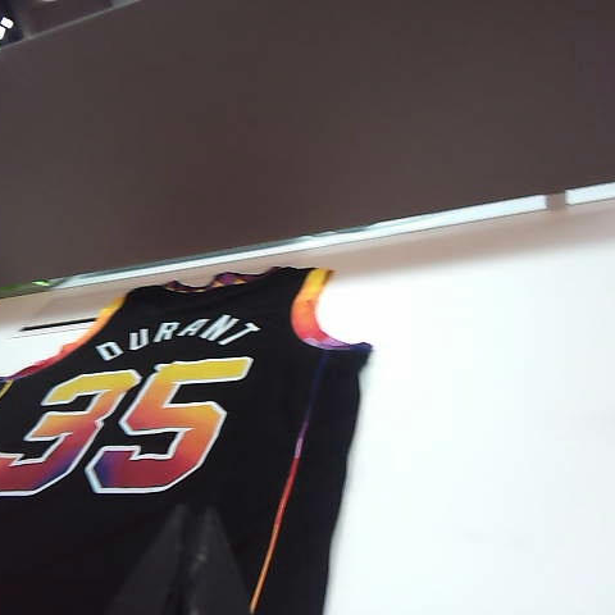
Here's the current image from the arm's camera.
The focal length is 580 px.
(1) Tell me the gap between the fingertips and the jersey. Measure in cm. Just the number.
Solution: 42.8
